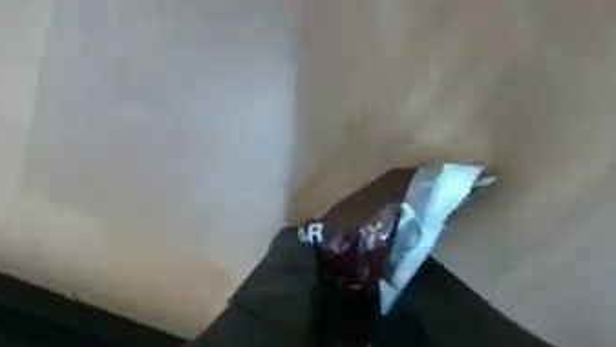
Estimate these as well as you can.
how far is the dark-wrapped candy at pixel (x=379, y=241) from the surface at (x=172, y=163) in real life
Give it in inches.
around 1.5 inches
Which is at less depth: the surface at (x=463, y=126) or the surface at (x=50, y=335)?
the surface at (x=463, y=126)
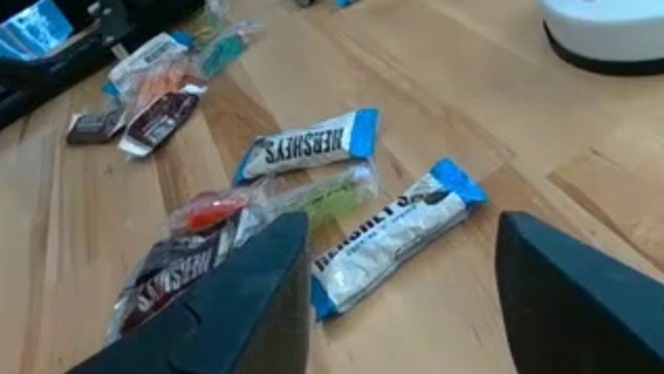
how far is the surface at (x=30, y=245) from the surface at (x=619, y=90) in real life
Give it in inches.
around 15.5 inches
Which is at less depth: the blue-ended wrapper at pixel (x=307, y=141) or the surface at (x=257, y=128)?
the blue-ended wrapper at pixel (x=307, y=141)
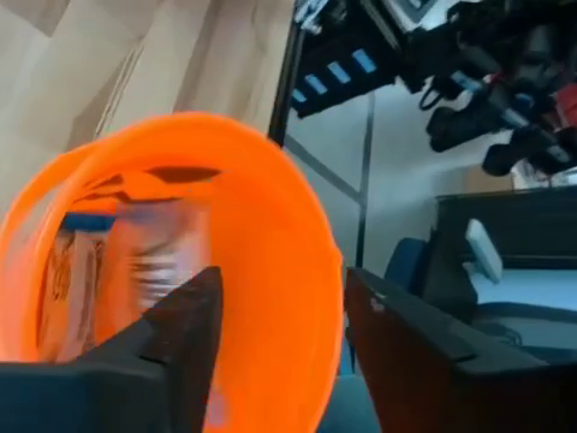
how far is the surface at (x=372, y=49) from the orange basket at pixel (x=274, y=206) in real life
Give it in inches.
around 17.8 inches
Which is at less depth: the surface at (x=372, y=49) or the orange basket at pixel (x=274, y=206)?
the orange basket at pixel (x=274, y=206)
